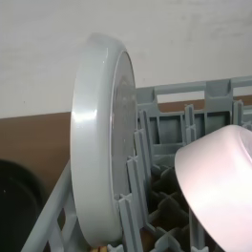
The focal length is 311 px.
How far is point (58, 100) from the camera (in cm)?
66.9
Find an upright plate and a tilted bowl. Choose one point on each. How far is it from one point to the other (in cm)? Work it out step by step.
Upright plate: pixel (102, 134), depth ≈ 21.2 cm
Tilted bowl: pixel (245, 196), depth ≈ 20.6 cm
Difference in the image plane ≈ 10.4 cm
Depth difference = 21.2 - 20.6 = 0.6 cm
Distance = sqrt(difference in the image plane^2 + depth difference^2) = sqrt(10.4^2 + 0.6^2) = 10.4 cm
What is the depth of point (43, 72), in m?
0.644
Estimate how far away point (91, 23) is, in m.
0.582
